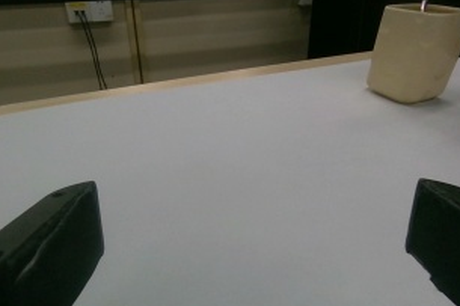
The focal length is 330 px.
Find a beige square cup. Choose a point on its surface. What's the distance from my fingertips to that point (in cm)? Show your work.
Where the fingertips would meet: pixel (250, 193), depth ≈ 11.4 cm
Beige square cup: pixel (420, 39), depth ≈ 38.0 cm
Ahead = object depth - fingertip depth = 38.0 - 11.4 = 26.6 cm
Right of the fingertips ≈ 22.2 cm
Down from the fingertips ≈ -16.2 cm
Straight-line distance = sqrt(ahead^2 + right^2 + down^2) = sqrt(26.6^2 + 22.2^2 + (-16.2)^2) = 38.2 cm
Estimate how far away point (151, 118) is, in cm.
38.3
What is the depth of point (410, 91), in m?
0.413
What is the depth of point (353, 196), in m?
0.270
